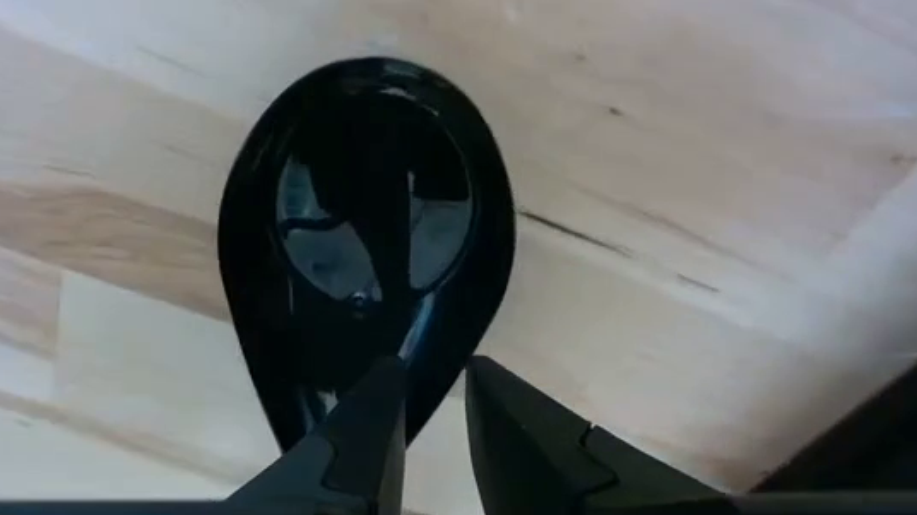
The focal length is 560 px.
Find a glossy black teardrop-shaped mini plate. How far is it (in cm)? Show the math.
Position in the image: (368, 216)
Edges: (221, 261), (513, 241)
Apparent size = sqrt((513 - 221)^2 + (261 - 241)^2) = 293 px
True size: about 5.4 cm
Depth = focal length * true size / apparent size = 560 * 5.4 / 293 = 10.3 cm
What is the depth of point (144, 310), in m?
0.118
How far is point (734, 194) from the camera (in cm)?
9.6
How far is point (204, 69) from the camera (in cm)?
8.8
